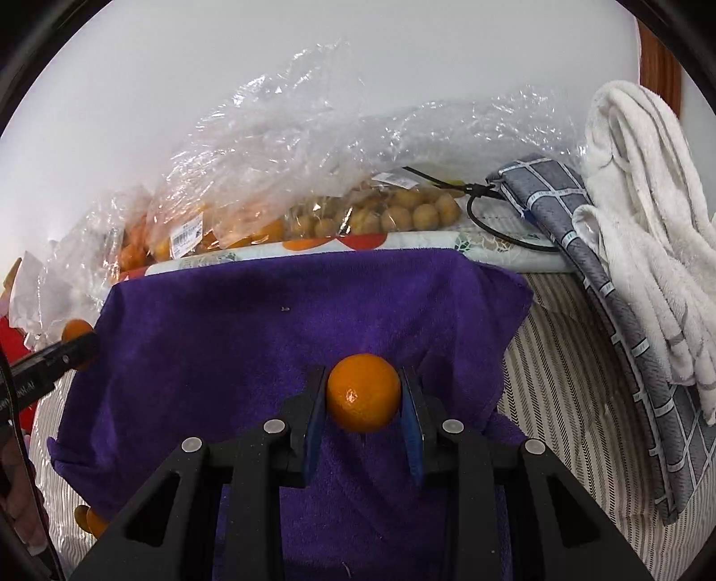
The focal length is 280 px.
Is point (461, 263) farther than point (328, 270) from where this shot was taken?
No

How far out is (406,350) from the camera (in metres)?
0.156

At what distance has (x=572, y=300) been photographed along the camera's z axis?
0.175 metres

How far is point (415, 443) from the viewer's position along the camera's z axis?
7.3 centimetres

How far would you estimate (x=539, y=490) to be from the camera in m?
0.045

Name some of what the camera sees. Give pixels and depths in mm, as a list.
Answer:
- towel (269, 322): 191 mm

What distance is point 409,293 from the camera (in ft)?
0.550

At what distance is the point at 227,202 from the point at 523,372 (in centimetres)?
29.3

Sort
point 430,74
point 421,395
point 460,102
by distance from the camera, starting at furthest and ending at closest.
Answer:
point 430,74 → point 460,102 → point 421,395

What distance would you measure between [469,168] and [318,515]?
0.281 metres

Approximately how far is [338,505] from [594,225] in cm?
22.4

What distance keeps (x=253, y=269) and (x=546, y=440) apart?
0.735 feet

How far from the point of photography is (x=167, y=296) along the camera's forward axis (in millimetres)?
201

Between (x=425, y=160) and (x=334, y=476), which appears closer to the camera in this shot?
(x=334, y=476)

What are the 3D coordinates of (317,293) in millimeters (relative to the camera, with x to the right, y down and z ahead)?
(-32, -8, 188)

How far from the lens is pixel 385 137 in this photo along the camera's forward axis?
0.559 feet

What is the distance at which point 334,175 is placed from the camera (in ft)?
0.709

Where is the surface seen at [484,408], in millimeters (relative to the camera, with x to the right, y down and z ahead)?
(53, 45, 106)
